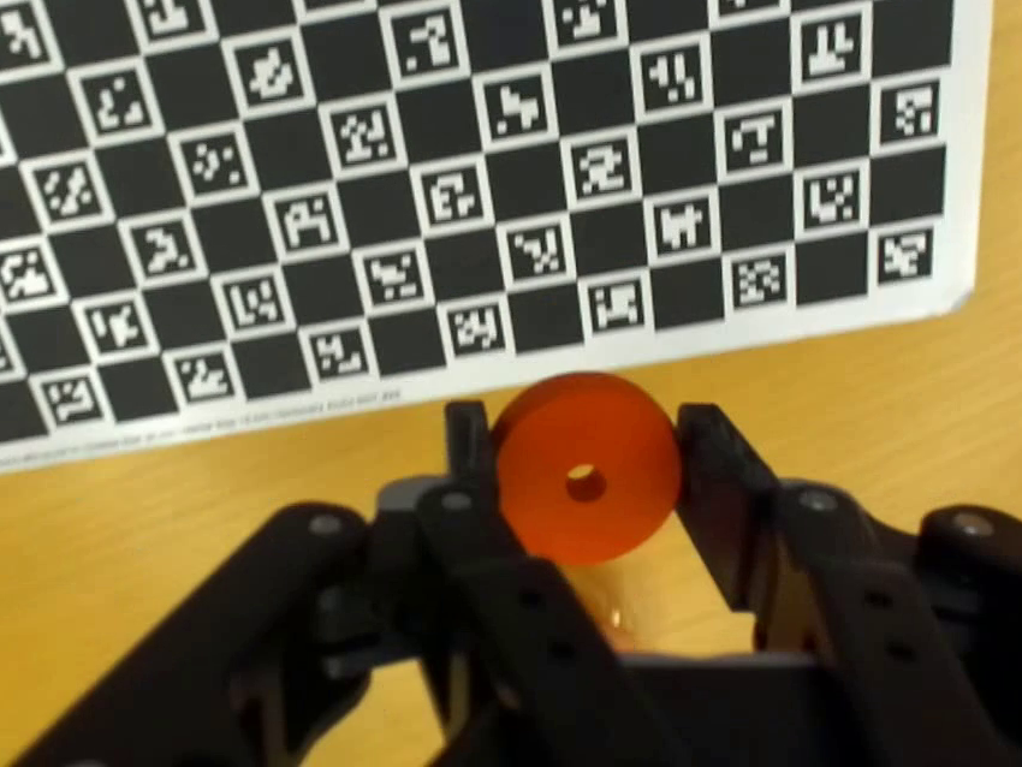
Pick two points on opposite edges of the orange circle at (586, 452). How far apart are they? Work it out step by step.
True size ≈ 3.7 cm
Edges: (577, 374), (600, 564)
Apparent size = sqrt((600 - 577)^2 + (564 - 374)^2) = 191 px
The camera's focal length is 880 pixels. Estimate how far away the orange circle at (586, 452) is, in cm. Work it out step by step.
Distance = focal length * true size / apparent size = 880 * 3.7 / 191 = 17.0 cm
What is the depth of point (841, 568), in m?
0.103
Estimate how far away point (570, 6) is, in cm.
21.8
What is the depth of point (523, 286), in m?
0.247
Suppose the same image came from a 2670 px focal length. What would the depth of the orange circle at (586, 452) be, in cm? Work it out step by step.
Distance = focal length * true size / apparent size = 2670 * 3.7 / 191 = 51.7 cm
